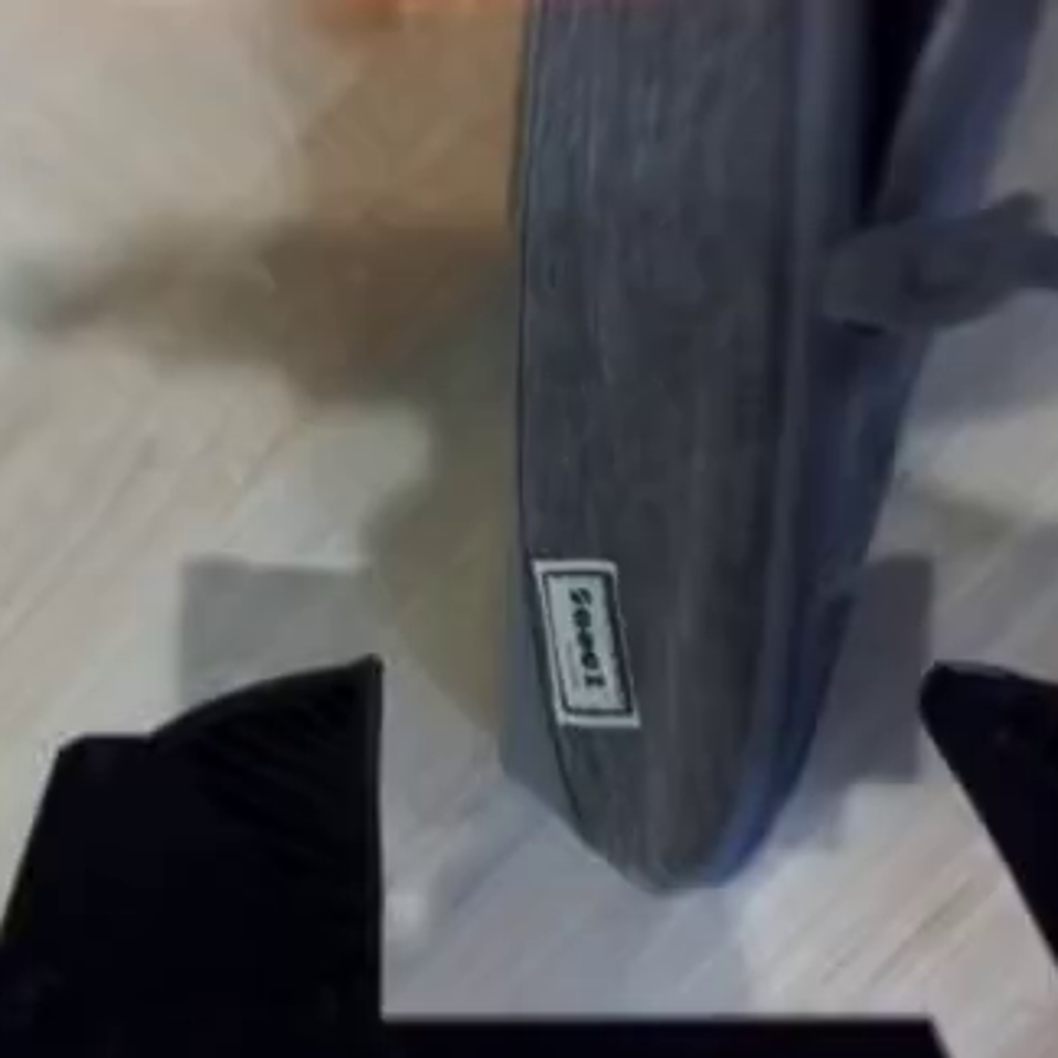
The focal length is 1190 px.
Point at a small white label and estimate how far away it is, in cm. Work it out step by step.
Position in the image: (576, 582)
Edge pixels: (573, 563), (598, 725)
Apparent size = √((598 − 573)² + (725 − 563)²) = 164 px
True size ≈ 3.5 cm
Depth = focal length × true size ÷ apparent size = 1190 × 3.5 ÷ 164 = 25.4 cm
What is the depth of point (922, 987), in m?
0.31
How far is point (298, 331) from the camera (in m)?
0.28
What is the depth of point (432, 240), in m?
0.27
